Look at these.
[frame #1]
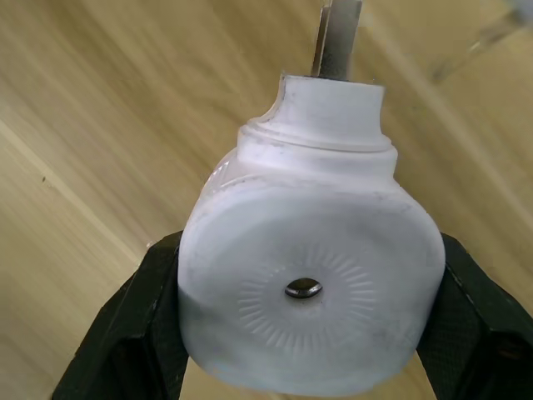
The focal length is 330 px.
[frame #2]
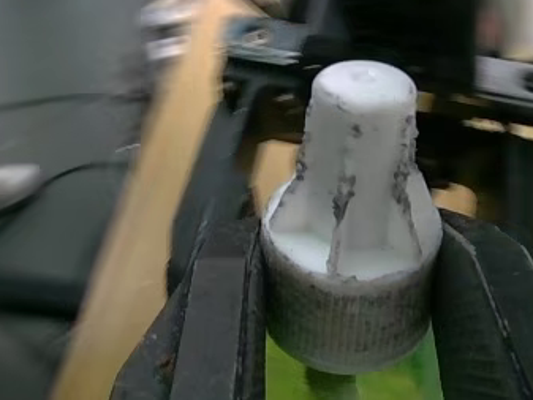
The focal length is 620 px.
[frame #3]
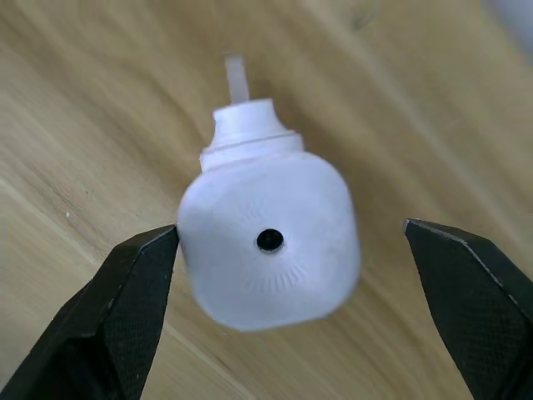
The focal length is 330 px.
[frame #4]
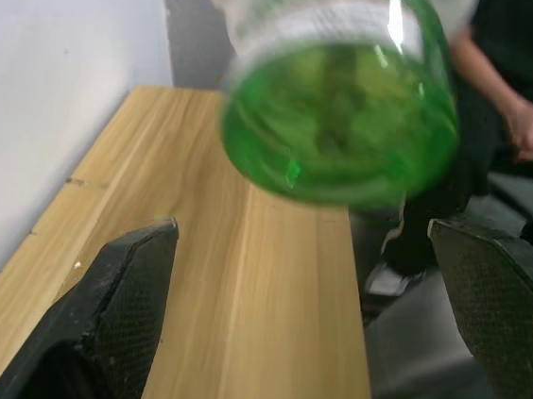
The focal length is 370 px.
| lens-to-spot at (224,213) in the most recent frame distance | 37.4 cm. |
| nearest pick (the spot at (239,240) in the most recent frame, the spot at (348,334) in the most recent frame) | The spot at (348,334) in the most recent frame. |
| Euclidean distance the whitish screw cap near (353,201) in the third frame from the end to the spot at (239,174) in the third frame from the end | 5.5 cm. |
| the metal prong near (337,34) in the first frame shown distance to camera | 6.5 cm. |
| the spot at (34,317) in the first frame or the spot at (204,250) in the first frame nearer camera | The spot at (204,250) in the first frame. |
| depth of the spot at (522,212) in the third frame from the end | 12.4 cm. |
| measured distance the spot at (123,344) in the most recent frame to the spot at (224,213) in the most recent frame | 30.7 cm. |
